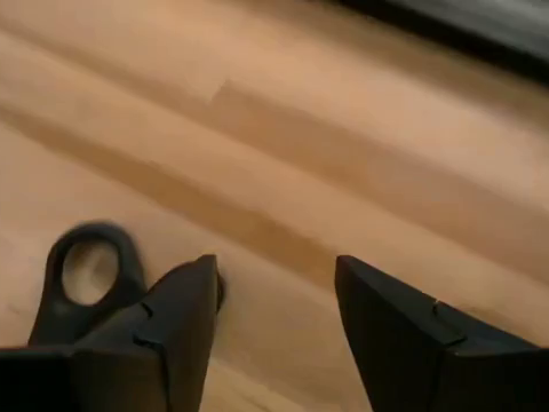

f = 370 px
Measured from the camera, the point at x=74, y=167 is six inches away.
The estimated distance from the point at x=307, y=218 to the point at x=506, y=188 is four inches.
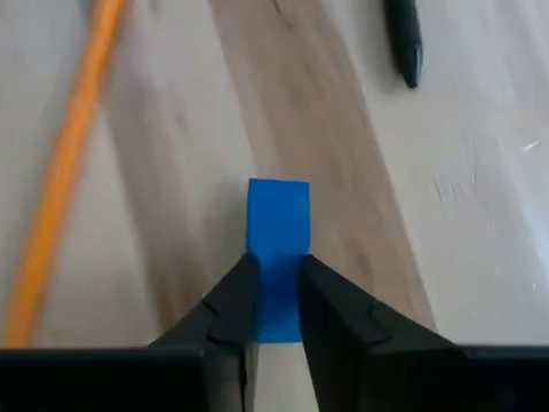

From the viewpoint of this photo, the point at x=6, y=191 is four inches away.
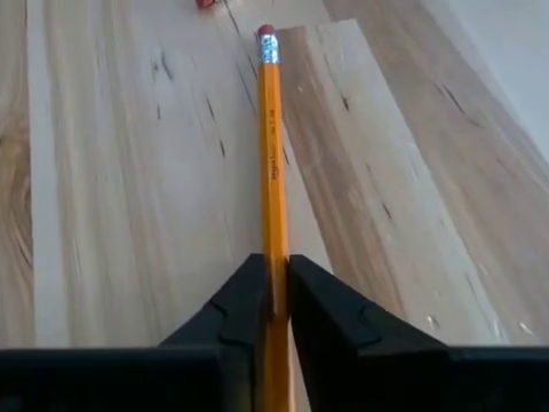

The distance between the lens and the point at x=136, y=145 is five inches.
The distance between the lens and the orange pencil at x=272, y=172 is four inches.
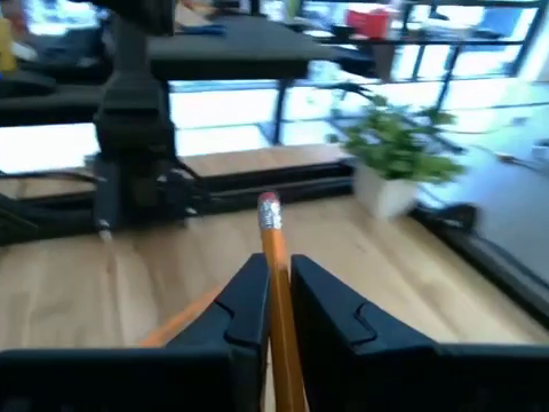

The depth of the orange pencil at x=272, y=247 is four inches.
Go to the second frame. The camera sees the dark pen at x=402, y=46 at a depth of five inches.
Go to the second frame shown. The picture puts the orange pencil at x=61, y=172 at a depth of five inches.
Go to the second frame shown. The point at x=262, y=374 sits five inches from the camera.
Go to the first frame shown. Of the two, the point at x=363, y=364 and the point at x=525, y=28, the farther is the point at x=525, y=28.
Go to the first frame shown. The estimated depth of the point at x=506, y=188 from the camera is seven inches.
